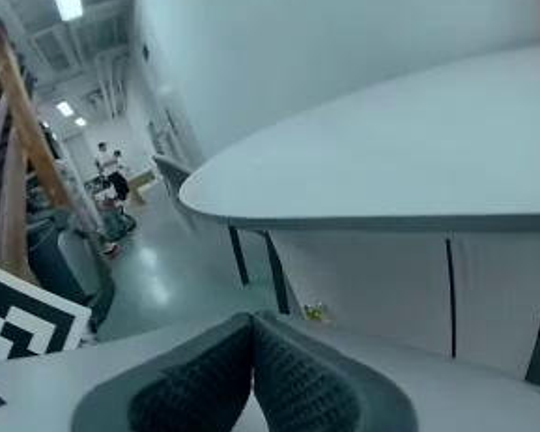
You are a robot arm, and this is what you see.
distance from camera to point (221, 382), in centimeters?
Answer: 8.9
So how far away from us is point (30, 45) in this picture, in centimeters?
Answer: 202.5
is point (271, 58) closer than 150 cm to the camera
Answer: yes
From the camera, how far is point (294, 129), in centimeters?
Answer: 42.9
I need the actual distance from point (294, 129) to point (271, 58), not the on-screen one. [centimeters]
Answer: 78.8
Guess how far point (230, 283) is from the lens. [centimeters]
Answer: 161.8
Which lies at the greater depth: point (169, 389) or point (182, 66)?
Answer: point (182, 66)
